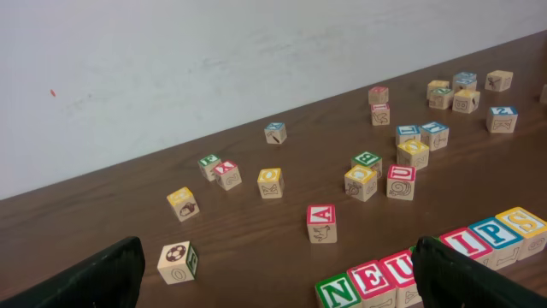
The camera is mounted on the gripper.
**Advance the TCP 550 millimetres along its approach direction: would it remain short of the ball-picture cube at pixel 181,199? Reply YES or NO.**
NO

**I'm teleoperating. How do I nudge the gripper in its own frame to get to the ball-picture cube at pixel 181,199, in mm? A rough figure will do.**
127 to the left / 147 down / 236 forward

